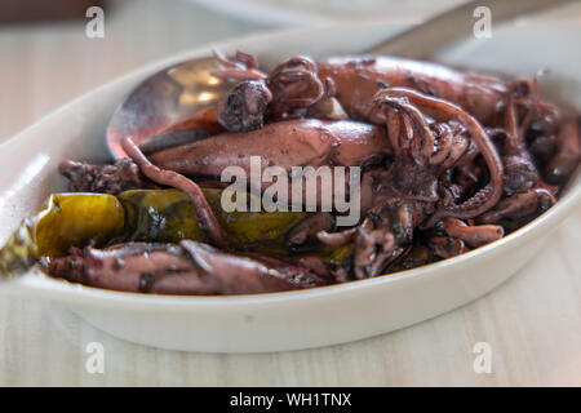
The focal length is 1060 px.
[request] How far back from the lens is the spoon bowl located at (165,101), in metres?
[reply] The camera is 0.342 m from the spoon bowl located at (165,101).
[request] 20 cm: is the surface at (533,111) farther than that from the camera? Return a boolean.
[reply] True
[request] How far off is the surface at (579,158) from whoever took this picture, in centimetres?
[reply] 32.6 cm or so.
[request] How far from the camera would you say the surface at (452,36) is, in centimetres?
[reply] Depth: 36.8 cm.
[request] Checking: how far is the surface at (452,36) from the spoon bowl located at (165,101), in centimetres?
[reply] Close to 10.3 cm.
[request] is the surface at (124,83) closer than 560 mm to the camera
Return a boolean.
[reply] True
